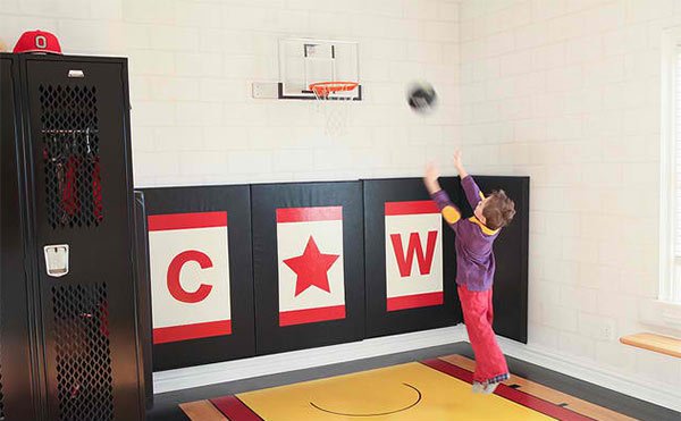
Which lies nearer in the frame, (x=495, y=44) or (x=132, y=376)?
(x=132, y=376)

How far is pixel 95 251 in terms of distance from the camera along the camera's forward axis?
135 inches

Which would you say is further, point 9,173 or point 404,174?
point 404,174

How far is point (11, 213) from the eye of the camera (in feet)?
10.6

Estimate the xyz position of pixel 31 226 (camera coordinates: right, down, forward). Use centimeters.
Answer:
(-148, 8, 328)

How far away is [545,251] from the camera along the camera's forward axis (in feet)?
17.2

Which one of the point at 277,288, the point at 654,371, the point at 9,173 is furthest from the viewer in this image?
the point at 277,288

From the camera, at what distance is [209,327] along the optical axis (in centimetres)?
499

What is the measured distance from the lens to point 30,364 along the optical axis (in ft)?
10.9

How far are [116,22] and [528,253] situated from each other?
3.45 metres

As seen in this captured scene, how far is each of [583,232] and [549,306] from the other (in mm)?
676

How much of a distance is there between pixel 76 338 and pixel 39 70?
4.33ft

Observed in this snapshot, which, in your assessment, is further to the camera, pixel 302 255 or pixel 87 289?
pixel 302 255

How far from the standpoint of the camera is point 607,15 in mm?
4660

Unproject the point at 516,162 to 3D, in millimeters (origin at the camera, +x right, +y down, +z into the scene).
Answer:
(1416, -383, 5480)

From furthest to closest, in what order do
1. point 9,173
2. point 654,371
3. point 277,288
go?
point 277,288
point 654,371
point 9,173

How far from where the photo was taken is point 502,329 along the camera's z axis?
219 inches

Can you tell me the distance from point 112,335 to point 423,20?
12.4 ft

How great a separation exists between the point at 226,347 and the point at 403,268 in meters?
1.61

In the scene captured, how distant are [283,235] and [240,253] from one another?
37cm

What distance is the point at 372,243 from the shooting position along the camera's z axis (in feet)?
18.3

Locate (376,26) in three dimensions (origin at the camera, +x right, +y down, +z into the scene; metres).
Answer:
(0.30, -1.52, 5.64)

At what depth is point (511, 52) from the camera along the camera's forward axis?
216 inches
